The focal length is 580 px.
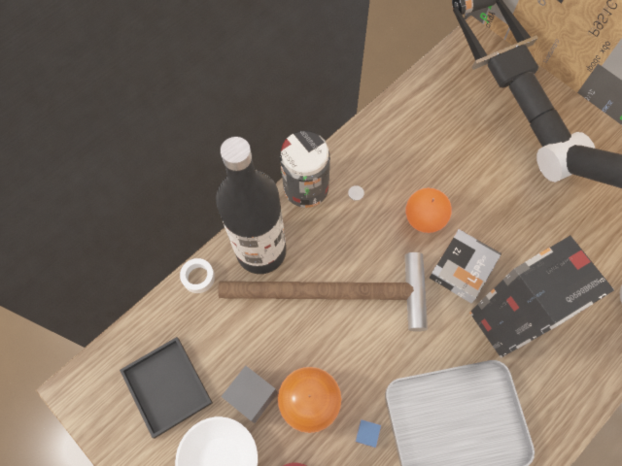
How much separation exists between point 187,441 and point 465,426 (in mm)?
366

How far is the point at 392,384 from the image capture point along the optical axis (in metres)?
0.797

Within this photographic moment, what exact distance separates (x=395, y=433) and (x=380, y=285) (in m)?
0.198

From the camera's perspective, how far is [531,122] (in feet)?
2.905

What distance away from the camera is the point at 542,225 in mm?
884

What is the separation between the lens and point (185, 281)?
2.744 feet

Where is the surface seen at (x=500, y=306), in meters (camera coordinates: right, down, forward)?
(0.236, 0.092, 0.729)

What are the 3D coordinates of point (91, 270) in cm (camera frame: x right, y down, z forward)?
(-44.8, 7.7, 119.2)

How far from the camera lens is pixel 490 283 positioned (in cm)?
85.1

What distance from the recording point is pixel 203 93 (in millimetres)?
1047

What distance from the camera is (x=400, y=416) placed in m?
0.781

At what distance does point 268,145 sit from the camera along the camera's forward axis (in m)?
1.389

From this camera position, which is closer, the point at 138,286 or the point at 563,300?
the point at 563,300

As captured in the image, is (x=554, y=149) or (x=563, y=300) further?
(x=554, y=149)

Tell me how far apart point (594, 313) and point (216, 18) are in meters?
0.726

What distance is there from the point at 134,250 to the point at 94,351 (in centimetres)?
47.3

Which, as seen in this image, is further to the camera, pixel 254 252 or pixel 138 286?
pixel 138 286
